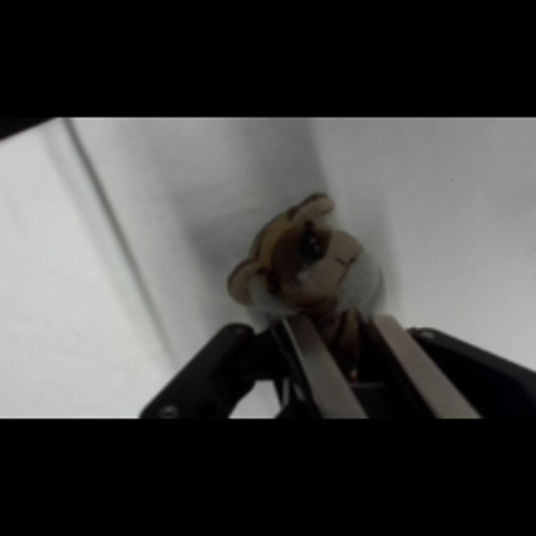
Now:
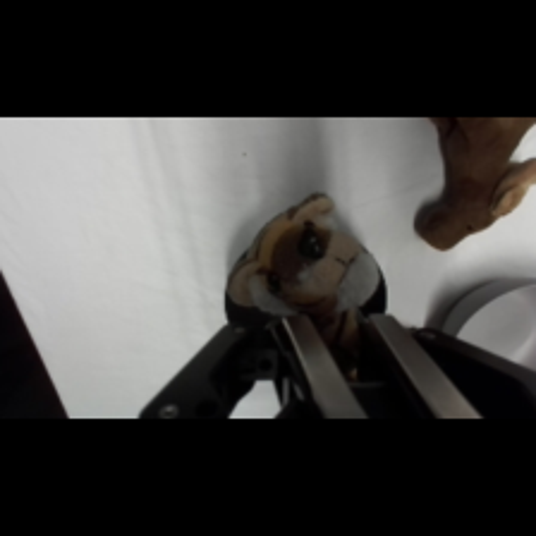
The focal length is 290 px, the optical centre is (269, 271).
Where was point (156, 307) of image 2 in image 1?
out of view
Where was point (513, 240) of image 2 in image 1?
out of view
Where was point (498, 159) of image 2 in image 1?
out of view
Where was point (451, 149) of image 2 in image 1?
out of view
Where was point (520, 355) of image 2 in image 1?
out of view
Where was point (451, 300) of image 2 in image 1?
out of view
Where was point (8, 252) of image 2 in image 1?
out of view
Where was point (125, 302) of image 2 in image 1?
out of view
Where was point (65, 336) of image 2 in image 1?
out of view
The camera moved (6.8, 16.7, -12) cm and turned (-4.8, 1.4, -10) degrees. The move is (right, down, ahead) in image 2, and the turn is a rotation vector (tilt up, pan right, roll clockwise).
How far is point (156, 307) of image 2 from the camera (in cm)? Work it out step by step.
Match in image 1: out of view, so can't triangulate
Depth by eye ≈ 39.2 cm
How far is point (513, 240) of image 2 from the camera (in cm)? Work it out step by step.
Match in image 1: out of view, so can't triangulate
Depth by eye ≈ 33.8 cm
